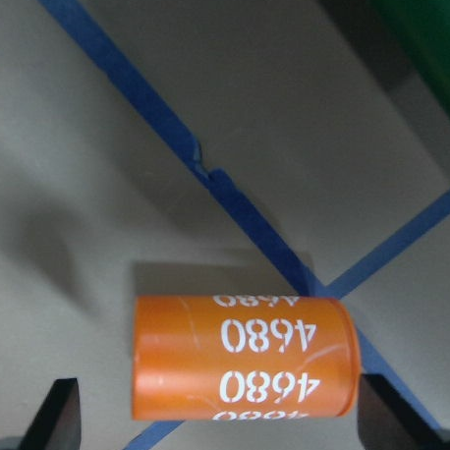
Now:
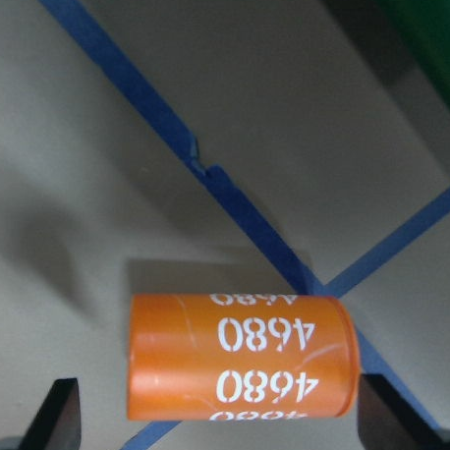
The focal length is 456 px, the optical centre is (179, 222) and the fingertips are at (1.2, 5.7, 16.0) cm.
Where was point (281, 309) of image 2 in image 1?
[283, 310]
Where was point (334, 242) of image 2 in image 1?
[335, 244]
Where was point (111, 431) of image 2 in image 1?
[114, 431]
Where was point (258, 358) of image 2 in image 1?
[261, 358]
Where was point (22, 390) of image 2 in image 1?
[27, 390]
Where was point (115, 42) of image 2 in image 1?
[120, 48]
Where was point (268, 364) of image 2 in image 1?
[270, 364]
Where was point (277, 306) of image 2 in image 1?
[279, 307]
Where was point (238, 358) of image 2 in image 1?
[240, 359]
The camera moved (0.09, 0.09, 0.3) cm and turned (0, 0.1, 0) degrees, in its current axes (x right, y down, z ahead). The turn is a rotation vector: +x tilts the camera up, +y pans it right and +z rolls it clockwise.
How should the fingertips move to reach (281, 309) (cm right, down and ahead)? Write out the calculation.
Match in image 1: (283, 310)
Lens distortion: small
Corrected for the turn = (283, 310) rotated by (0, -0.1, 0) degrees = (282, 310)
Shift in x = 282 - 281 = 1 px, too small to triangulate
Depth by eye ~ 16.5 cm
Right of the camera = (x - centre x) * depth / focal length = (281 - 179) * 16.5 / 456 = 3.7 cm
Down from the camera = (y - centre y) * depth / focal length = (309 - 222) * 16.5 / 456 = 3.1 cm
From the fingertips = (right, down, depth) - fingertips = (3.7, 3.1, 16.5) - (1.2, 5.7, 16.0) = (2.5, -2.6, 0.5) cm
Would closing now pinch that exact spot? no
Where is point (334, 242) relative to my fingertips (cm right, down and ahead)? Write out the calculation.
Match in image 1: (335, 244)
Lens distortion: small
Corrected for the turn = (335, 244) rotated by (0, -0.1, 0) degrees = (334, 244)
Shift in y = 244 - 242 = 2 px, too small to triangulate
Depth by eye ~ 19.3 cm
Right of the camera = (x - centre x) * depth / focal length = (334 - 179) * 19.3 / 456 = 6.6 cm
Down from the camera = (y - centre y) * depth / focal length = (242 - 222) * 19.3 / 456 = 0.8 cm
From the fingertips = (right, down, depth) - fingertips = (6.6, 0.8, 19.3) - (1.2, 5.7, 16.0) = (5.4, -4.9, 3.3) cm
Would closing now pinch that exact spot? no
